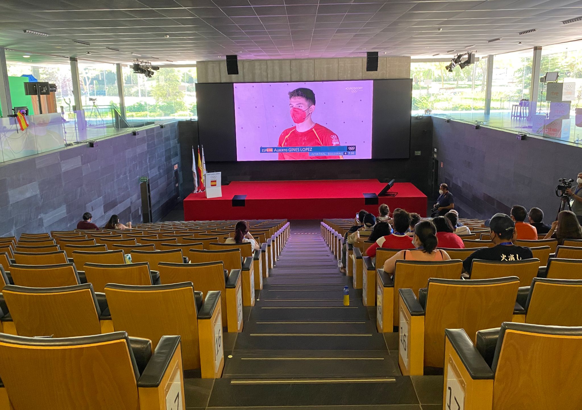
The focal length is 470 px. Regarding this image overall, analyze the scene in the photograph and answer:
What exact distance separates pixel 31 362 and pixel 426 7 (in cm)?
801

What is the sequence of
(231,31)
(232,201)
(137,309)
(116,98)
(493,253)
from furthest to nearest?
(116,98), (232,201), (231,31), (493,253), (137,309)

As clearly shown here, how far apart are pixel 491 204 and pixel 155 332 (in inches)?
471

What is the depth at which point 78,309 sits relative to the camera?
2.69 metres

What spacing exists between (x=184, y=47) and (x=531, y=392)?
13.0 metres

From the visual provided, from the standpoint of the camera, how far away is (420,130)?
61.4 feet

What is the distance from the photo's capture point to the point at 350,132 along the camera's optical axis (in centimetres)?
1803

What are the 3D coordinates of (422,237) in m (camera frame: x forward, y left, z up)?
(3.82, -1.07, -0.27)

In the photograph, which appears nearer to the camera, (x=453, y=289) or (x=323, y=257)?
(x=453, y=289)

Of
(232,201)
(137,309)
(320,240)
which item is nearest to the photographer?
(137,309)

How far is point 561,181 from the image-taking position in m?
7.64

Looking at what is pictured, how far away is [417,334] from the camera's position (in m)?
2.90

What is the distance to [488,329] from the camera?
2.34 metres

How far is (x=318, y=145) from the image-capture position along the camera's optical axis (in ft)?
59.5

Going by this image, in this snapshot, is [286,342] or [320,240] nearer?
[286,342]

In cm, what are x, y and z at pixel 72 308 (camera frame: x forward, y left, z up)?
(267, 124, -59)

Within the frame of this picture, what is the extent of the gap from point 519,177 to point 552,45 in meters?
6.91

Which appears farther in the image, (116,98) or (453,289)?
(116,98)

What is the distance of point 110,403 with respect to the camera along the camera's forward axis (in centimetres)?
188

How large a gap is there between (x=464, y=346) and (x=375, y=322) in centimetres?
215

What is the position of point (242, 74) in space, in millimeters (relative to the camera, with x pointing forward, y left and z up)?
(18031, 1871, 5012)

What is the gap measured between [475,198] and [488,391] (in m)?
13.2

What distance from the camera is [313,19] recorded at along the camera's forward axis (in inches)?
346
